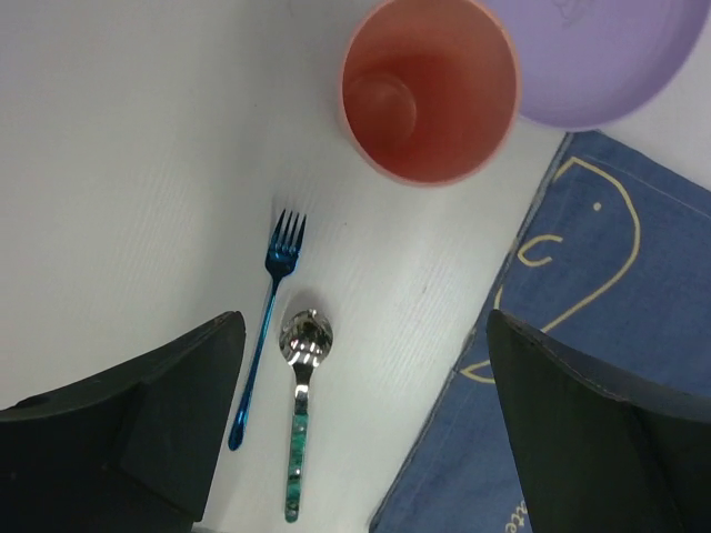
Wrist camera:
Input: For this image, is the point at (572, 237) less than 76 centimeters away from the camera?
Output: yes
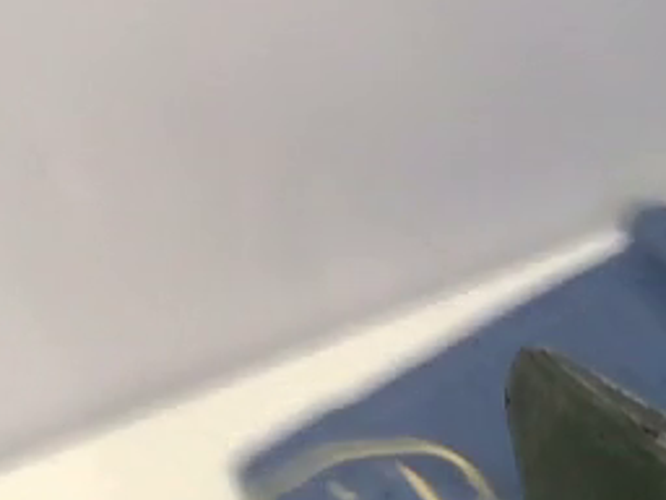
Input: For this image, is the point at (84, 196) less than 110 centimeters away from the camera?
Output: yes
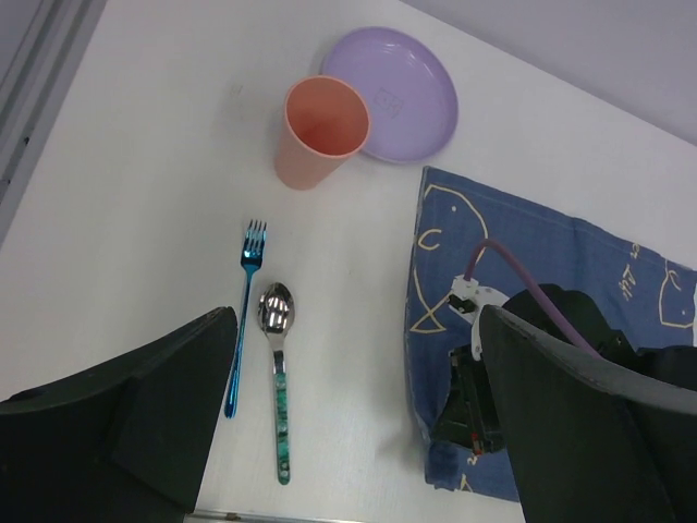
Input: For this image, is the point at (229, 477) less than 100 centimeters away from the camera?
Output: yes
